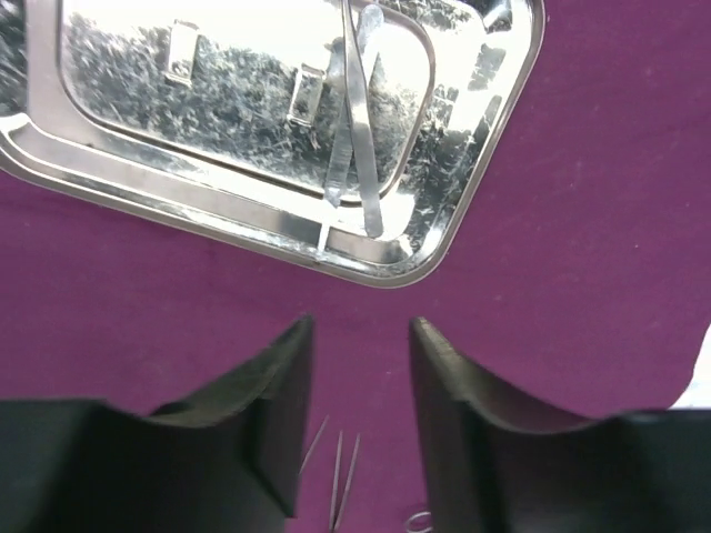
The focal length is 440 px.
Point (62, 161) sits 22.0 cm from the camera.
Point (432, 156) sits 22.2 cm from the camera.
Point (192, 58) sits 20.1 cm from the camera.
